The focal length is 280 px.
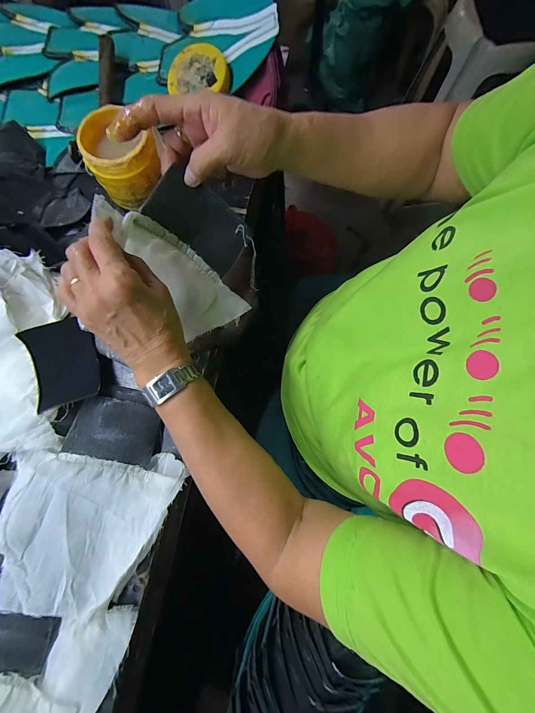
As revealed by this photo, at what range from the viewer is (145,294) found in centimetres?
24.1

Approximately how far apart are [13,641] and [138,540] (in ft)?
0.481

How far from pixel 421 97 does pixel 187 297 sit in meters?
1.279

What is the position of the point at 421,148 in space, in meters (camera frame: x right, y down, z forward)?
(0.161, -0.217, 0.295)

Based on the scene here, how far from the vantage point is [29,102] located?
0.456 m

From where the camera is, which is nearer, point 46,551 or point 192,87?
point 46,551

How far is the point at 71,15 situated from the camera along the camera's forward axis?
49.7cm

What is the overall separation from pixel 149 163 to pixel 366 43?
1.300 meters

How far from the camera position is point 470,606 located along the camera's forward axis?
14.6 cm

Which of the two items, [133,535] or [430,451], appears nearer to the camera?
[430,451]

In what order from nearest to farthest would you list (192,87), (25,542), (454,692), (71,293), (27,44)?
(454,692)
(71,293)
(25,542)
(192,87)
(27,44)

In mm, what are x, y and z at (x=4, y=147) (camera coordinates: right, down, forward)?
(-371, -295, 399)

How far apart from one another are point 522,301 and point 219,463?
24.2 cm

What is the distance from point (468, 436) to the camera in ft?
0.536

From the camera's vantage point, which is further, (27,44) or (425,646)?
(27,44)

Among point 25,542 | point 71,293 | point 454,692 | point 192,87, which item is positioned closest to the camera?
point 454,692

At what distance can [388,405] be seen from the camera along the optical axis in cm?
22.1

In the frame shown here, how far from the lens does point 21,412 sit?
330 mm

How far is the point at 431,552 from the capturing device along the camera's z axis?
0.571ft

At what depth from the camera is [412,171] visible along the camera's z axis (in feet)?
1.029

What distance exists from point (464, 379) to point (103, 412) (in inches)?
14.55

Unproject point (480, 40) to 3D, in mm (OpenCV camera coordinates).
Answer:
(513, -764, 681)

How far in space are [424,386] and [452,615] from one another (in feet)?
0.425
